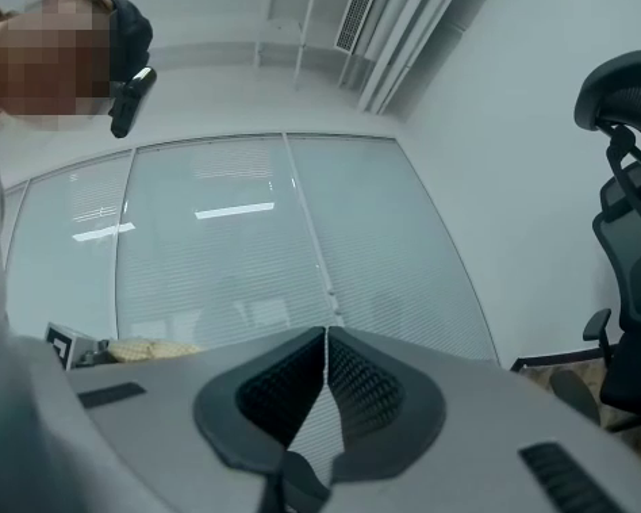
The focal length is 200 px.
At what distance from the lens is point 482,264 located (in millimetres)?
1301

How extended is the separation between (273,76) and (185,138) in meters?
1.235

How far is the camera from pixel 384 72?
1.394 metres

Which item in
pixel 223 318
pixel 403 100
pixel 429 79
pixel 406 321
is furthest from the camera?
pixel 403 100

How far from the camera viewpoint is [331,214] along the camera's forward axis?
1250 millimetres

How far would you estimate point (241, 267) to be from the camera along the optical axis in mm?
1020

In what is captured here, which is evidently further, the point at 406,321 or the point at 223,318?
the point at 406,321

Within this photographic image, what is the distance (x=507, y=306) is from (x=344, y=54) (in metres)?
2.945

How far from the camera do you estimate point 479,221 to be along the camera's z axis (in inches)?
50.40

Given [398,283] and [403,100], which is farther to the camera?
[403,100]

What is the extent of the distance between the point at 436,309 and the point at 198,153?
1.885 meters

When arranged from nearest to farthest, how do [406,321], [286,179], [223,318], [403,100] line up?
[223,318] < [406,321] < [286,179] < [403,100]

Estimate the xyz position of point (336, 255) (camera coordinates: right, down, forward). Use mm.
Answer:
(89, -7, 1164)

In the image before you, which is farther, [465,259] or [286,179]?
[465,259]

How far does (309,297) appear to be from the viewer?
1.050 meters

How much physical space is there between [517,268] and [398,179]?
3.679 feet

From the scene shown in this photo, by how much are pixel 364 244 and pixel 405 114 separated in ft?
5.565

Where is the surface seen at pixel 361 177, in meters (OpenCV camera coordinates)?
(0.305, -0.582, 1.424)

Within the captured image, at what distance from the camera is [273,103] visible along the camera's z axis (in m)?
1.488

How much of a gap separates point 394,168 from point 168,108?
1.998 meters

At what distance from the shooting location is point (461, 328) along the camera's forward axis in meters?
1.189

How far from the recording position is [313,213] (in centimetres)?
122.3

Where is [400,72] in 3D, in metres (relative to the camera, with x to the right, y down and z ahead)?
(0.728, -1.678, 1.352)
